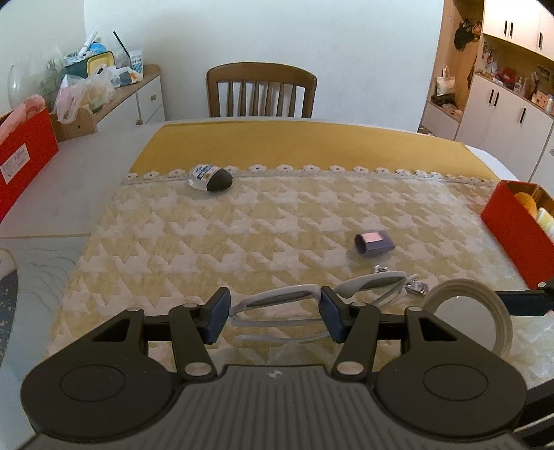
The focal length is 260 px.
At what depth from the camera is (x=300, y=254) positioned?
225 millimetres

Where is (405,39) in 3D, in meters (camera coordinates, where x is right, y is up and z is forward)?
(0.600, 0.881, 0.831)

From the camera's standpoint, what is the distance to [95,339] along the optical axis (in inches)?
2.58

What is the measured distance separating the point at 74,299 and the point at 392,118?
139.1 centimetres

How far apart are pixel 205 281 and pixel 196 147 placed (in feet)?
0.78

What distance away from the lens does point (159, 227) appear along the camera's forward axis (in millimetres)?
238

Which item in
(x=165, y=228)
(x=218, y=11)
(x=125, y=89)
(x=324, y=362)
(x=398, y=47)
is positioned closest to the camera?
(x=324, y=362)

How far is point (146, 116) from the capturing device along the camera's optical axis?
2.519 feet

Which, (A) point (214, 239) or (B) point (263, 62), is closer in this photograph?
(A) point (214, 239)

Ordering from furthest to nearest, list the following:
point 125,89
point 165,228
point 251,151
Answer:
point 125,89 → point 251,151 → point 165,228

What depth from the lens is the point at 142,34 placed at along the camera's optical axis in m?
0.71

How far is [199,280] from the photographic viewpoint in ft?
0.65

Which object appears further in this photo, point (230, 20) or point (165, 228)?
point (230, 20)

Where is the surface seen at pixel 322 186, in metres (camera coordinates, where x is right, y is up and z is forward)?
(0.056, 0.052, 0.299)

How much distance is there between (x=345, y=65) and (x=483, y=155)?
739 millimetres

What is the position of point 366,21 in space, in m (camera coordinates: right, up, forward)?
(0.392, 0.892, 0.784)

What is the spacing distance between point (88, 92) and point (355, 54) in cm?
102.1

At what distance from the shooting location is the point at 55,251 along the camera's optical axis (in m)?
0.21

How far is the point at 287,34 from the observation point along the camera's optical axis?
0.82 metres

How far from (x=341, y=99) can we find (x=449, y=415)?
4.045ft

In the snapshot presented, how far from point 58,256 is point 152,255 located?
0.12 metres

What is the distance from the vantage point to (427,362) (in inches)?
2.09

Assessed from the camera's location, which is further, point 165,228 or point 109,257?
point 165,228
